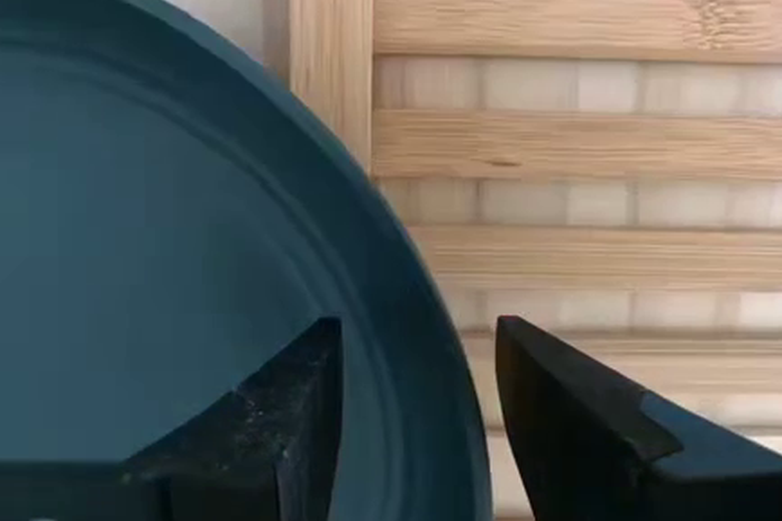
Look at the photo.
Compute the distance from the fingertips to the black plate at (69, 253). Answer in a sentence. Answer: The straight-line distance between the gripper tips and the black plate is 8.3 centimeters.
